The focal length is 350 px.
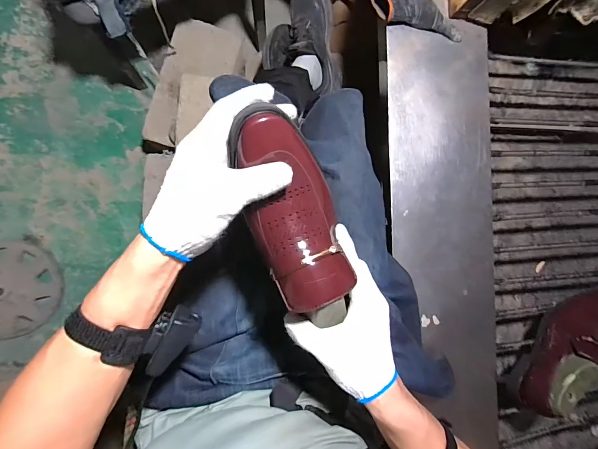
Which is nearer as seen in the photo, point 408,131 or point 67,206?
point 408,131

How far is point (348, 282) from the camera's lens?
1.148ft

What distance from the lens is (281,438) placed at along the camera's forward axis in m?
0.374

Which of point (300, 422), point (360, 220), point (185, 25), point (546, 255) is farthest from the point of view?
point (185, 25)

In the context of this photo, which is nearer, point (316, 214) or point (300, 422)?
point (316, 214)

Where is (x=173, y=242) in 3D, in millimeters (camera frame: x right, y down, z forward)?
(-108, 15, 313)

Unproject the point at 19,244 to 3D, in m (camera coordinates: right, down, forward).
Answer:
(-0.836, 0.057, 1.124)

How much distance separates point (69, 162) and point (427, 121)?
113.3 centimetres

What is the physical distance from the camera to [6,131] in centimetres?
116.7

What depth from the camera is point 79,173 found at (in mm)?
1214

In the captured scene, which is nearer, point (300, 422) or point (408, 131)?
point (300, 422)

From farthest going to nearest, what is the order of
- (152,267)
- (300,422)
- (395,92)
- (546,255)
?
(546,255)
(395,92)
(300,422)
(152,267)

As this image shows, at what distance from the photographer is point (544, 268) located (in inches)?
34.48

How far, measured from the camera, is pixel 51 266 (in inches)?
47.20

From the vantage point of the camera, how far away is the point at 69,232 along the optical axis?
4.040 feet

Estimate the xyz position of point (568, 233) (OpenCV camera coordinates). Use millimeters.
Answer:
(700, 23, 852)

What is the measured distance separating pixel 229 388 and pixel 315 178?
307 mm

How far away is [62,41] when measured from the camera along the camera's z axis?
116.8cm

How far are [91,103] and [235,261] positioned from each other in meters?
1.013

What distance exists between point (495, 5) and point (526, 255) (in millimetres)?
597

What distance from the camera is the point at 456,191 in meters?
0.647

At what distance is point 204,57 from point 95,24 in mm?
317

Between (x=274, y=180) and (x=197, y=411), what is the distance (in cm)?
34.3
